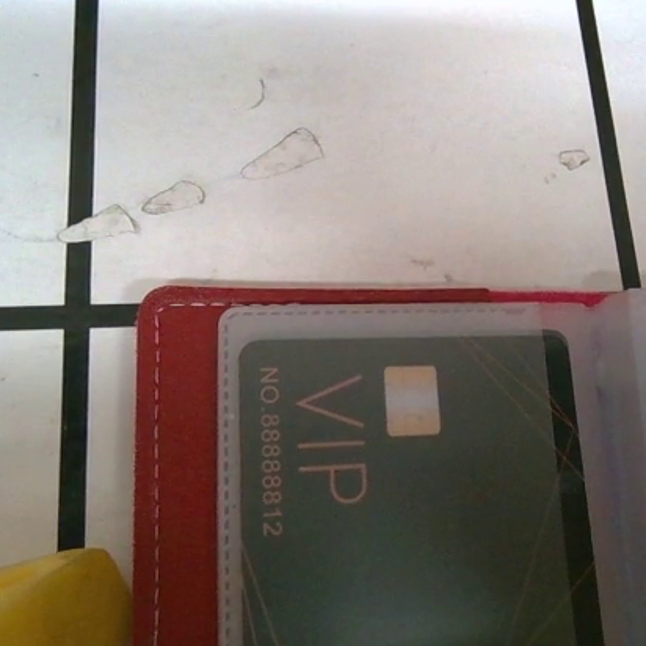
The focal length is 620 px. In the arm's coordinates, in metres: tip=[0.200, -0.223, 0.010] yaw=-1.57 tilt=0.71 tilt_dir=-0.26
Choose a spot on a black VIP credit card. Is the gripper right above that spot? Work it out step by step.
Black VIP credit card: at (420, 588)
Where the gripper would land: (415, 583)
Gap right in the image ≈ 0.000 m
Gap up in the image ≈ -0.001 m
Image right, in the arm's axes = (cos(yaw), sin(yaw)) = (cos(-1.57), sin(-1.57)) = (0.001, -1.000)
Image up, in the arm's axes = (-sin(yaw), cos(yaw)) = (1.000, 0.001)
Move = gap right × image right + gap up × image up = 0.000 × (0.001, -1.000) + (-0.001) × (1.000, 0.001) = (-0.001, 0.000) m
New position = tip + move = (0.200, -0.223) + (-0.001, 0.000) = (0.199, -0.223) m
Length of the move = √((-0.001)² + 0.000²) = 0.001 m
Lined up (within 0.02 m)? 0.001 < 0.02, so yes
